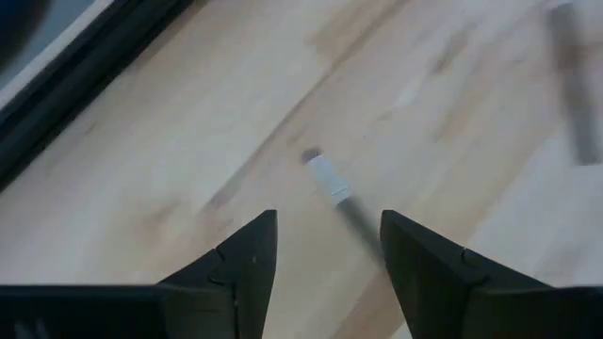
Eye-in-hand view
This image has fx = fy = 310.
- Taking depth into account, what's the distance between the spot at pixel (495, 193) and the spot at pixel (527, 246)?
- 1.4 inches.
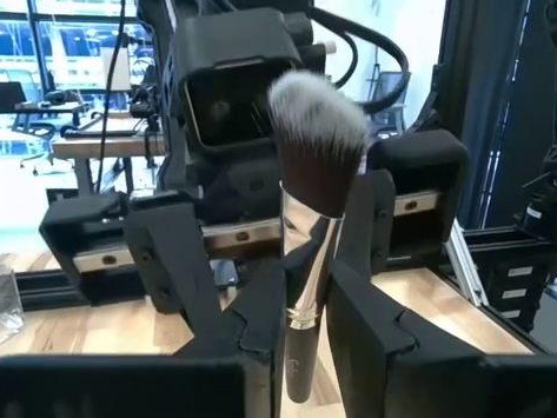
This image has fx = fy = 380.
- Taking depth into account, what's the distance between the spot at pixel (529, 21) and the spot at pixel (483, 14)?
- 86.5 inches.
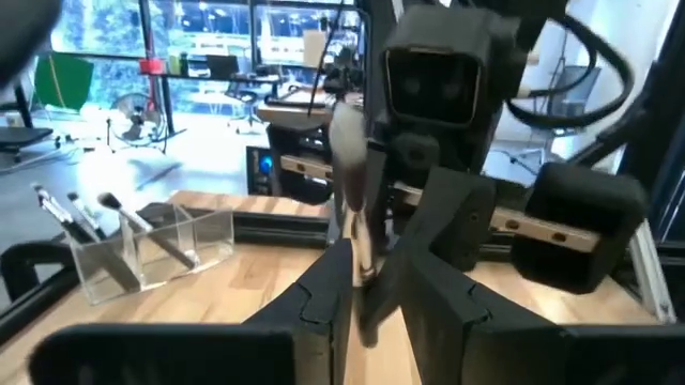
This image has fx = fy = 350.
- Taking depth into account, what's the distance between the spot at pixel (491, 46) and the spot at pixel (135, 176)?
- 133.1 inches.
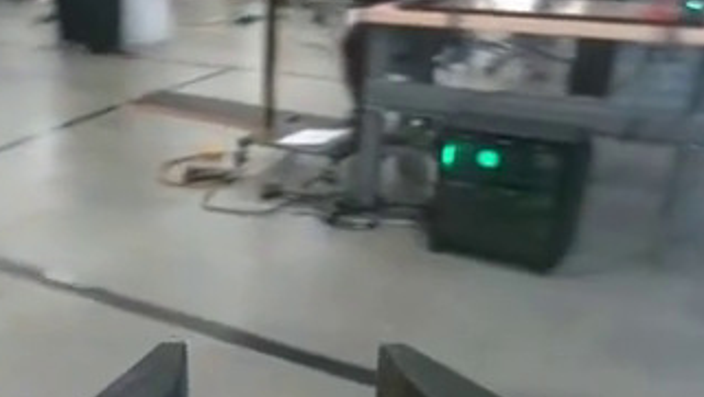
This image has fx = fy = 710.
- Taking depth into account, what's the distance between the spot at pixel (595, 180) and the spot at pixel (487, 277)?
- 50.6 inches.
